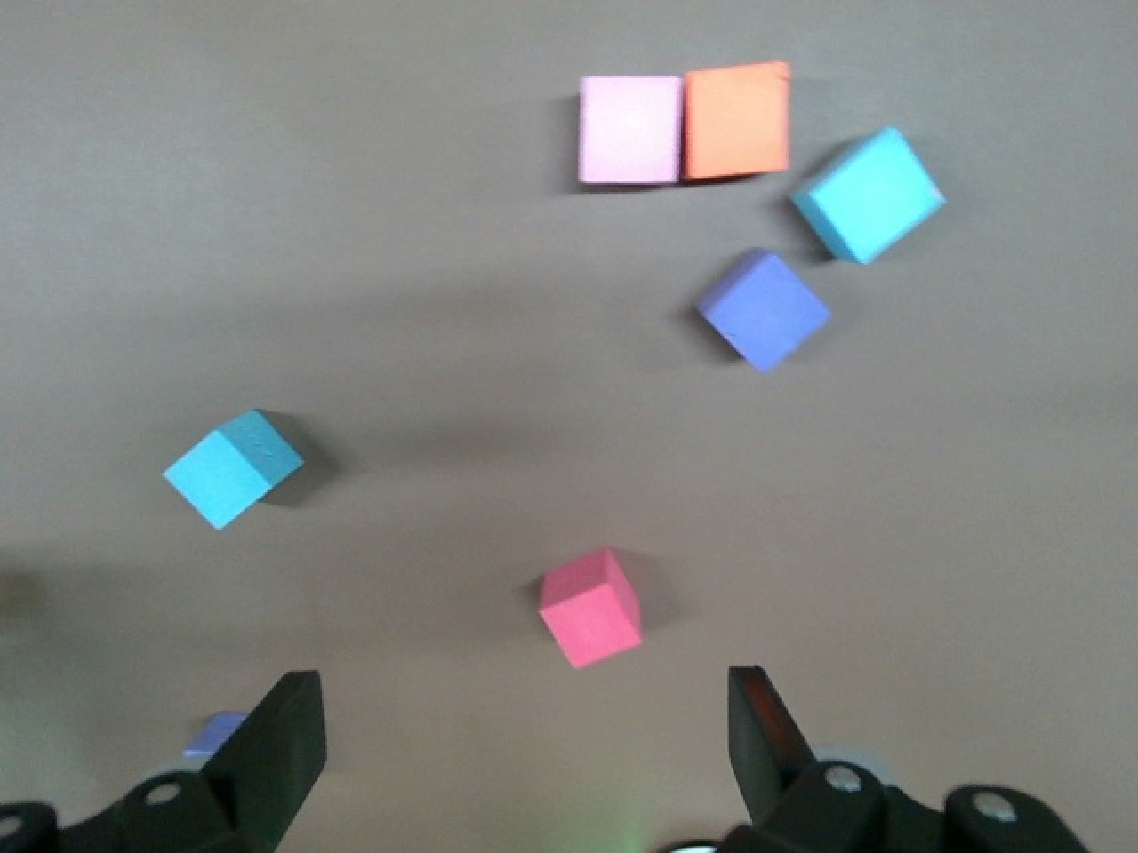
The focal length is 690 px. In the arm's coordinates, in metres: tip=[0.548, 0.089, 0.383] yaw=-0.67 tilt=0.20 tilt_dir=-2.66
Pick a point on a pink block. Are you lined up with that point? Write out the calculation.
Pink block: pixel (591, 605)
Where the gripper would land: (594, 360)
Error right in the picture ≈ 0.001 m
Error up in the picture ≈ -0.178 m
Picture right, in the arm's axes = (cos(yaw), sin(yaw)) = (cos(-0.67), sin(-0.67)) = (0.784, -0.621)
Picture up, in the arm's axes = (-sin(yaw), cos(yaw)) = (0.621, 0.784)
Move = error right × picture right + error up × picture up = 0.001 × (0.784, -0.621) + (-0.178) × (0.621, 0.784) = (-0.110, -0.140) m
Goal = tip + move = (0.548, 0.089) + (-0.110, -0.140) = (0.438, -0.051) m
Distance to move = √((-0.110)² + (-0.140)²) = 0.178 m
Lined up (within 0.02 m)? 0.178 ≥ 0.02, so no
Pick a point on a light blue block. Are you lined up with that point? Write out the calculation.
Light blue block: pixel (239, 462)
Where the gripper would land: (594, 360)
Error right in the picture ≈ -0.259 m
Error up in the picture ≈ -0.064 m
Picture right, in the arm's axes = (cos(yaw), sin(yaw)) = (cos(-0.67), sin(-0.67)) = (0.784, -0.621)
Picture up, in the arm's axes = (-sin(yaw), cos(yaw)) = (0.621, 0.784)
Move = error right × picture right + error up × picture up = -0.259 × (0.784, -0.621) + (-0.064) × (0.621, 0.784) = (-0.243, 0.111) m
Goal = tip + move = (0.548, 0.089) + (-0.243, 0.111) = (0.305, 0.200) m
Distance to move = √((-0.243)² + 0.111²) = 0.267 m
Lined up (within 0.02 m)? 0.267 ≥ 0.02, so no
